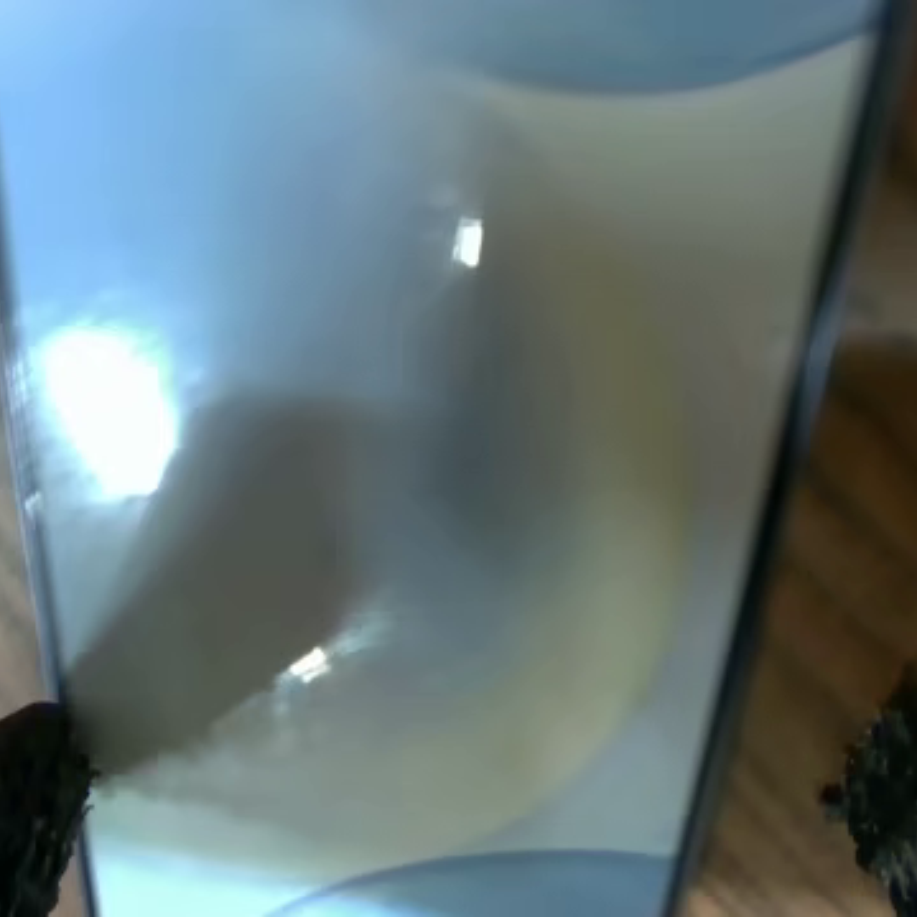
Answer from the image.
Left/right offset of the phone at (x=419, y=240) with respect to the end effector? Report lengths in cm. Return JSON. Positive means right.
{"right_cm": -0.5}
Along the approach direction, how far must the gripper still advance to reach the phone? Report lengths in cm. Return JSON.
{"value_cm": 0.8}
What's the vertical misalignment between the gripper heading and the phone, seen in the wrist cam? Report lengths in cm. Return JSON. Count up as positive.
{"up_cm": 5.6}
